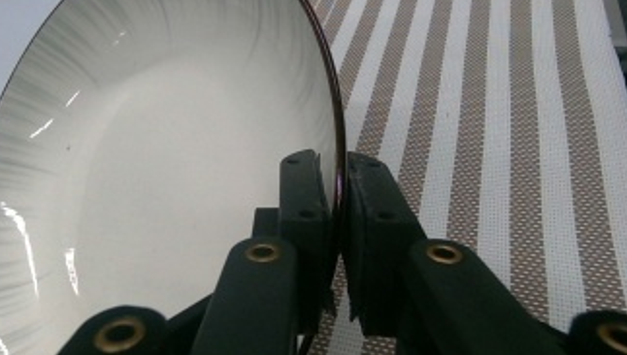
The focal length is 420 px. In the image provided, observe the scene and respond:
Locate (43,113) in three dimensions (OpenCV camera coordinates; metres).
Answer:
(-0.114, -0.027, 0.173)

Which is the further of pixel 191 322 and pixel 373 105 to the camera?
pixel 373 105

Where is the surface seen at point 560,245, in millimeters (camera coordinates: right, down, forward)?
(87, 24, 152)

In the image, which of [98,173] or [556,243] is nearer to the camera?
[556,243]

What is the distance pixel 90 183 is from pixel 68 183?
0.010 metres

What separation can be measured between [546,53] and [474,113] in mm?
60

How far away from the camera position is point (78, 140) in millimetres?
176

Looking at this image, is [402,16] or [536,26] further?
[402,16]

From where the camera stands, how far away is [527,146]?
18.4cm

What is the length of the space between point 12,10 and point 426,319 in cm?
51.9

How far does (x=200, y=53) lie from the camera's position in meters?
0.146

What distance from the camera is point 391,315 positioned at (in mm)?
80

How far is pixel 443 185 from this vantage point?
17.7 centimetres

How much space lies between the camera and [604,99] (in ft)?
0.642

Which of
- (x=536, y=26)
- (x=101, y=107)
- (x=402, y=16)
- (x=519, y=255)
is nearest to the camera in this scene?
(x=519, y=255)

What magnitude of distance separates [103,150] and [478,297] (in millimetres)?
162

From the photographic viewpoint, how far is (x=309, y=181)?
3.74 inches

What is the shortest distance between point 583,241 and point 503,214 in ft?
0.088

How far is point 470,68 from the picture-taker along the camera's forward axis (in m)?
0.224

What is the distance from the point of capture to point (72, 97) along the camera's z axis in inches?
6.79

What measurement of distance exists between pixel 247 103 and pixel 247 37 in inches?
0.81

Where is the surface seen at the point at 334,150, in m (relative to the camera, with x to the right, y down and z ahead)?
(0.005, -0.006, 0.098)

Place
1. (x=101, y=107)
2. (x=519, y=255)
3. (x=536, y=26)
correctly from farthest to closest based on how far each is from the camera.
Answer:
(x=536, y=26), (x=101, y=107), (x=519, y=255)
